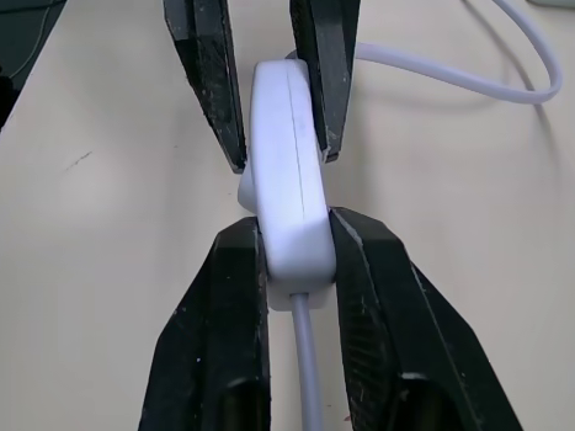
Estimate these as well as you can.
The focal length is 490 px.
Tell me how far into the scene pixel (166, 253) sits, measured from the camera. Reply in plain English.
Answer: 193 millimetres, roughly.
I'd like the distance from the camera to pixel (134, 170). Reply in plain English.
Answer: The depth is 212 millimetres.
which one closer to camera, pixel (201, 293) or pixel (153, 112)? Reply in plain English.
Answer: Pixel (201, 293) is closest.
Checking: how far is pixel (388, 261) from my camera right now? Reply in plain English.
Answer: 75 millimetres from the camera.
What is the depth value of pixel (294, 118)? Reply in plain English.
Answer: The camera is 102 millimetres from pixel (294, 118).
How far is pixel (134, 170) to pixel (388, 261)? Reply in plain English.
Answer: Best guess: 162 millimetres.
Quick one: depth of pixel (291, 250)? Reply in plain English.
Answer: It's about 88 millimetres away.
